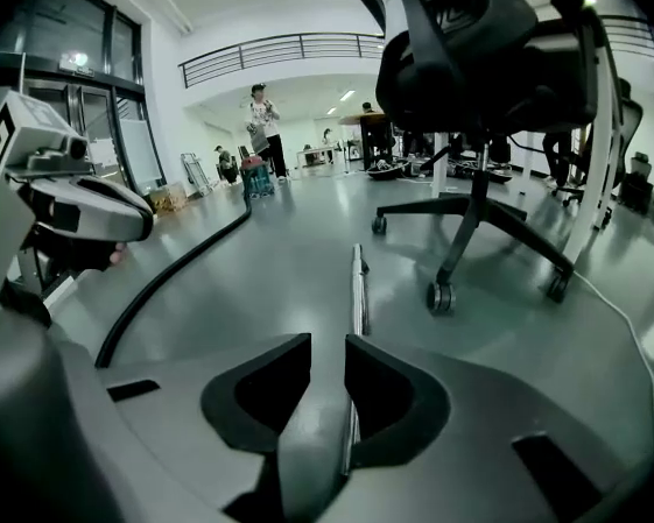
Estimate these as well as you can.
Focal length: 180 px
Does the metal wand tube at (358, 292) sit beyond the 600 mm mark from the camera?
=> No.
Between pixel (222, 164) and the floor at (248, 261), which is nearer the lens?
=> The floor at (248, 261).
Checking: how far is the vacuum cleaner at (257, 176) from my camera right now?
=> 1642 mm.
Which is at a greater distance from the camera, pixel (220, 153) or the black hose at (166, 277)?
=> Pixel (220, 153).
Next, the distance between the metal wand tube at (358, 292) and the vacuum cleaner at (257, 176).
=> 1764 mm.
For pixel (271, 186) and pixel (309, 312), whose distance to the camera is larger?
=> Pixel (271, 186).
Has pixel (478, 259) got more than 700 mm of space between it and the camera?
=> No.
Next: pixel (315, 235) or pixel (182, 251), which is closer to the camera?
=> Pixel (315, 235).
